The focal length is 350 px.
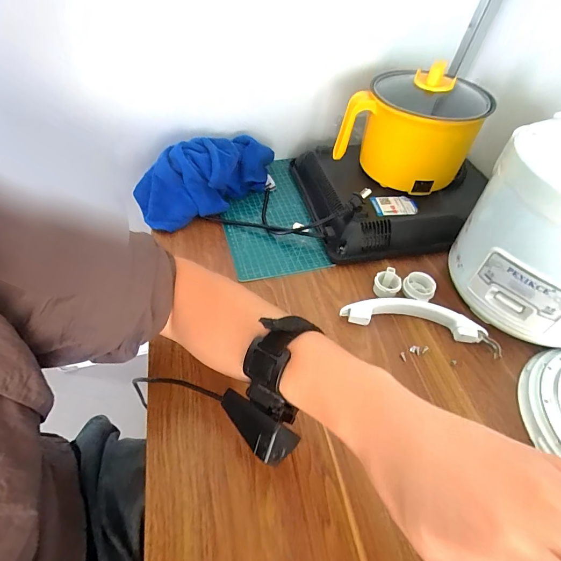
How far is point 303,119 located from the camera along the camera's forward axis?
2.390 ft

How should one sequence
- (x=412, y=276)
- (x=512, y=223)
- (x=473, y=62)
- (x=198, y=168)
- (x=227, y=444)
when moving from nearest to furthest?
1. (x=227, y=444)
2. (x=512, y=223)
3. (x=412, y=276)
4. (x=198, y=168)
5. (x=473, y=62)

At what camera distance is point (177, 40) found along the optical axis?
1.044 ft

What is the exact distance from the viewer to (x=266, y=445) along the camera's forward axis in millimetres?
255

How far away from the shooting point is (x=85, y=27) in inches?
14.37

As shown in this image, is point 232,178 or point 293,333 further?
point 232,178

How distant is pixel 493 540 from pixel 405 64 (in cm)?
60.8

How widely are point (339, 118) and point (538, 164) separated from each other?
1.278 ft

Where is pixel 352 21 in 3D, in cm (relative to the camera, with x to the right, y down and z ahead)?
(8.1, -29.0, 39.2)

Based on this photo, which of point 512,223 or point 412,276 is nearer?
point 512,223

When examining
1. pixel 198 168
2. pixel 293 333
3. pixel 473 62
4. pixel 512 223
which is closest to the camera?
pixel 293 333

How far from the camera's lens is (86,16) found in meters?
0.354

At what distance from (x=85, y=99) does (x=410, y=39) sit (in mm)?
432

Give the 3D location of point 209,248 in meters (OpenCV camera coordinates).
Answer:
(-0.108, -0.049, 0.532)

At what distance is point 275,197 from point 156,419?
1.364 ft

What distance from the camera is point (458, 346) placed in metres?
0.437

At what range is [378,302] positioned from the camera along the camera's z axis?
1.447ft

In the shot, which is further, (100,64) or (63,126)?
(63,126)

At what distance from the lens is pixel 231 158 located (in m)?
0.577

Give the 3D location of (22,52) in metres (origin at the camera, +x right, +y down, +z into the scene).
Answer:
(-0.313, -0.277, 0.424)

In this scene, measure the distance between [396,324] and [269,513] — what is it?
26.1 centimetres

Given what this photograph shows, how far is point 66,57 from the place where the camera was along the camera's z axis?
0.410 m

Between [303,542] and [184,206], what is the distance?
466 millimetres
